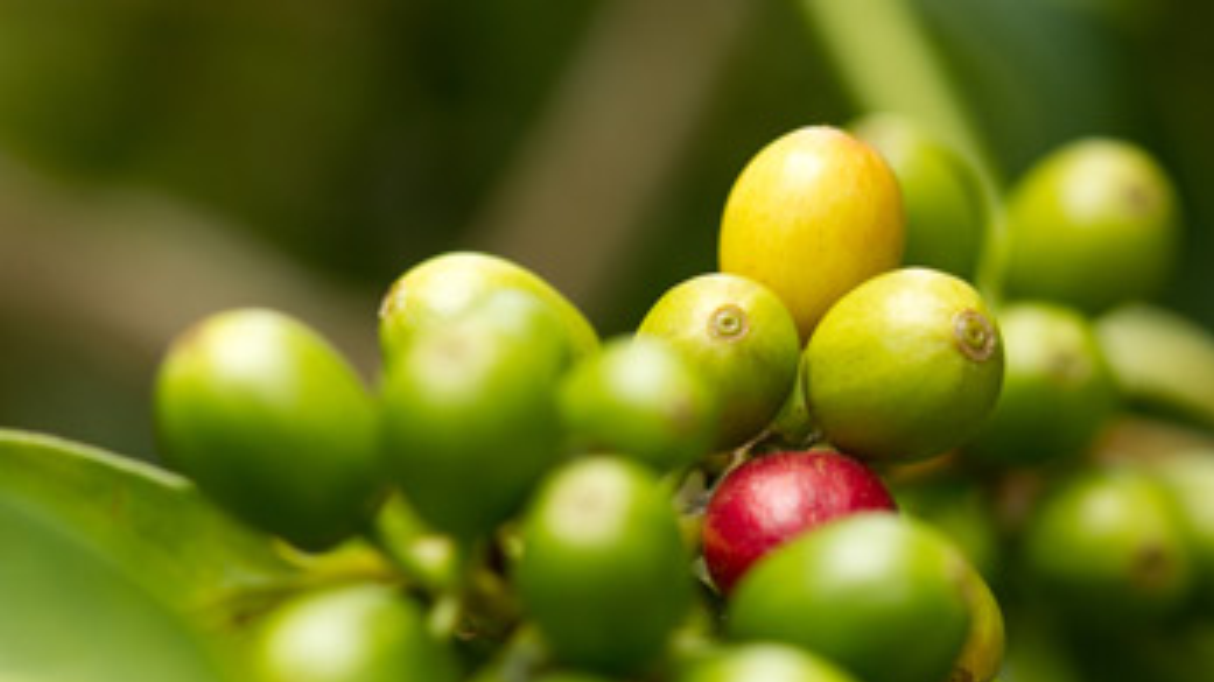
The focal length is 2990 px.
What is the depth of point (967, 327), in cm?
18.4
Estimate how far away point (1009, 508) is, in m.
0.228
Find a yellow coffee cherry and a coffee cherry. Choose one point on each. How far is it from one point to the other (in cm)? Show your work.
Yellow coffee cherry: at (813, 222), depth ≈ 18.9 cm
Coffee cherry: at (271, 424), depth ≈ 17.3 cm
Gap in the image plane ≈ 3.4 cm
Depth gap = 18.9 - 17.3 = 1.6 cm
Distance = √(gap in the image plane² + depth gap²) = √(3.4² + 1.6²) = 3.8 cm
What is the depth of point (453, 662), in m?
0.177
